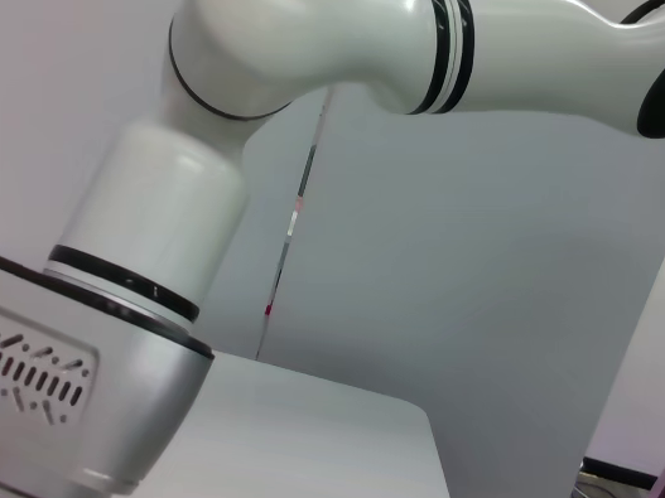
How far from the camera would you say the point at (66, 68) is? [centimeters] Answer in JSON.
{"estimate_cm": 78.7}
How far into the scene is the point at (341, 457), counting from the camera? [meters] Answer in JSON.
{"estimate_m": 0.656}
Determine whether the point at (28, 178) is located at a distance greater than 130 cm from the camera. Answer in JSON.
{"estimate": false}
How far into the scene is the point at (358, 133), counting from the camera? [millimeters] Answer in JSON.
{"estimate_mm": 810}
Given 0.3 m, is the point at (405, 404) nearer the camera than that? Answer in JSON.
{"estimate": false}
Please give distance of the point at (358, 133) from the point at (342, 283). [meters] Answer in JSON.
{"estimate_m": 0.165}
